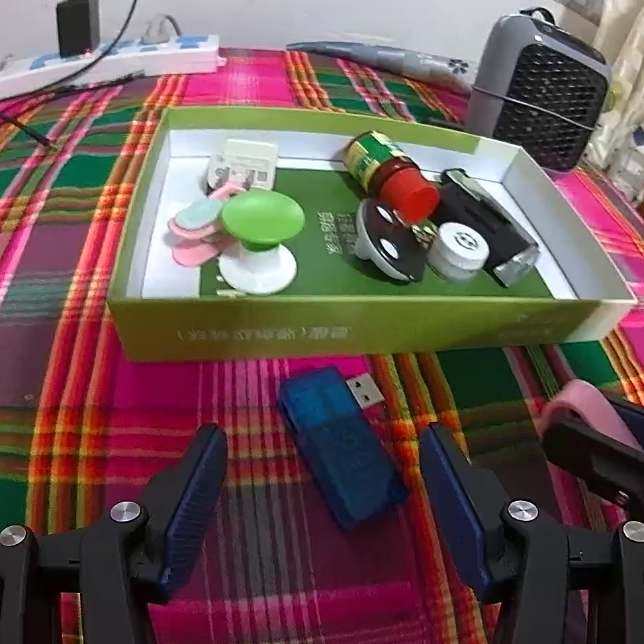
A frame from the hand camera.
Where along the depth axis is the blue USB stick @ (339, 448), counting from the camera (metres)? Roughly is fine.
Roughly 0.12 m from the viewpoint.
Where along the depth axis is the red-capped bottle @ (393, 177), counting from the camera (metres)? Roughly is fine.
Roughly 0.20 m from the viewpoint.
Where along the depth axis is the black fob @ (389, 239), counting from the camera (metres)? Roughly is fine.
Roughly 0.17 m from the viewpoint.
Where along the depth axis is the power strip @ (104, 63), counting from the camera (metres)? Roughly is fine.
Roughly 0.29 m from the viewpoint.
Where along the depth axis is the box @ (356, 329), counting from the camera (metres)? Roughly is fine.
Roughly 0.14 m from the viewpoint.
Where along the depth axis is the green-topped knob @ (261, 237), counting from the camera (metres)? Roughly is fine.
Roughly 0.15 m from the viewpoint.
